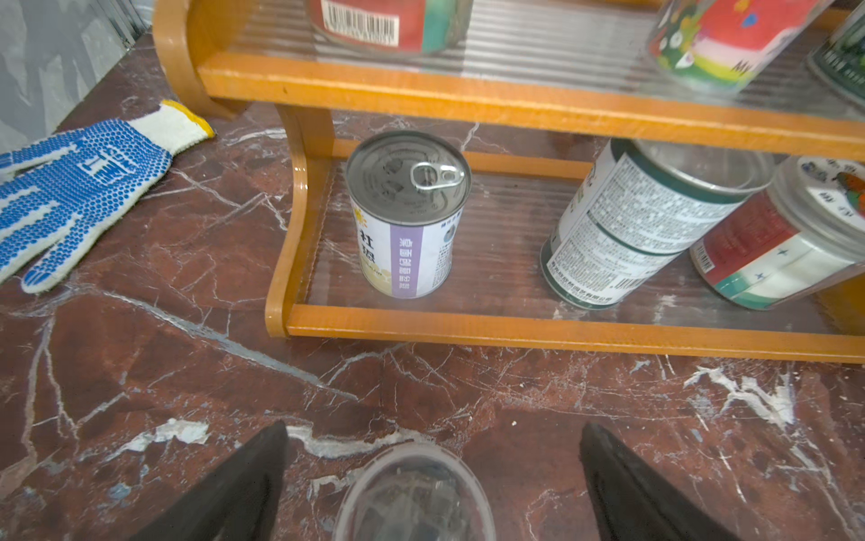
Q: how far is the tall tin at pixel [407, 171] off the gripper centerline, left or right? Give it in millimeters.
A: 14 mm left
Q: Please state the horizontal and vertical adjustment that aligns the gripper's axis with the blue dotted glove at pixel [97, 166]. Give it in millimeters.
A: 306 mm left and 41 mm up
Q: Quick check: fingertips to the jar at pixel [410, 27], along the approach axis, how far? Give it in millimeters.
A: 95 mm
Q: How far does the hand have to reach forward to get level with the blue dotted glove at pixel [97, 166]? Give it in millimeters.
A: 226 mm
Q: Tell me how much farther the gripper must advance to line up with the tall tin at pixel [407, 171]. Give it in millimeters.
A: 127 mm
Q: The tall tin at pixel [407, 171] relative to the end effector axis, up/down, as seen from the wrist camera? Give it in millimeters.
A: 54 mm up
